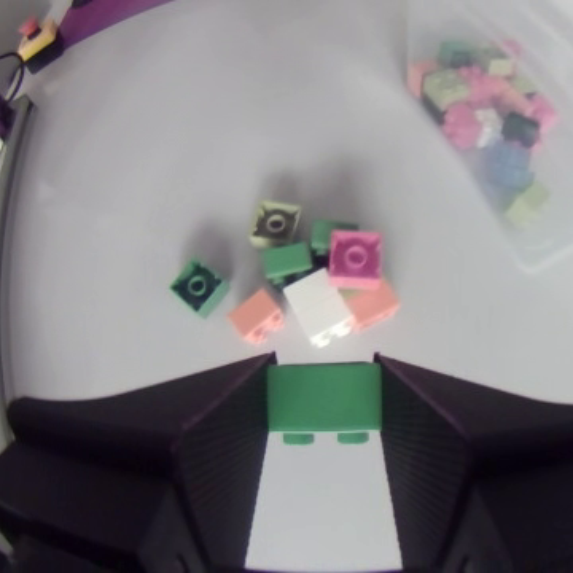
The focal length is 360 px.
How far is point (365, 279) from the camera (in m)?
0.21
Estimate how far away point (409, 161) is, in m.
0.31
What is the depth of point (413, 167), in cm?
30.6
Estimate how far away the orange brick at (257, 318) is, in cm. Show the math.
True size ≈ 3.1 cm
Opposite edges: (239, 333), (276, 303)
Apparent size = √((276 - 239)² + (333 - 303)²) = 48 px
Distance = focal length · true size / apparent size = 360 · 3.1 / 48 = 23.2 cm
